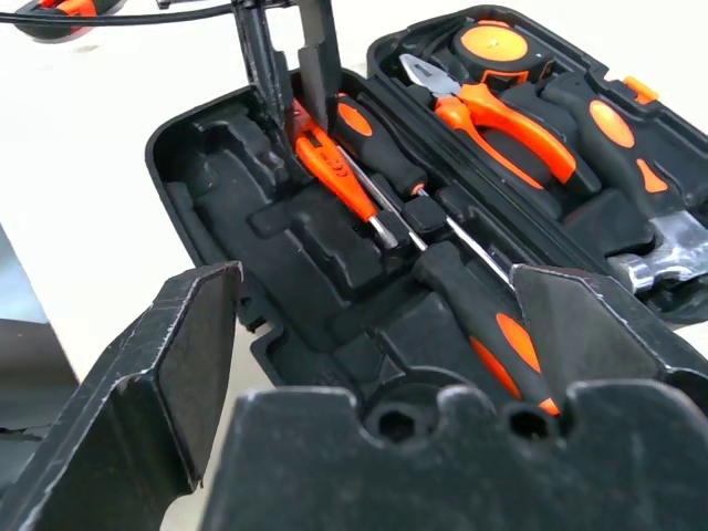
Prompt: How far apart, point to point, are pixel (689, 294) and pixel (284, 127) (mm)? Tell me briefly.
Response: The distance is about 217 mm.

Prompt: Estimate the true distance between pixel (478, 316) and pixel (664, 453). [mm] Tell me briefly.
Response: Roughly 150 mm.

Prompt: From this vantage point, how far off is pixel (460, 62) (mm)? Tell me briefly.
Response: About 288 mm.

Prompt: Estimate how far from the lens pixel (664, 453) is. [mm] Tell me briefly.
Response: 45 mm from the camera.

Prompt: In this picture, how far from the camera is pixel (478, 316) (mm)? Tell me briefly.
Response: 194 mm from the camera.

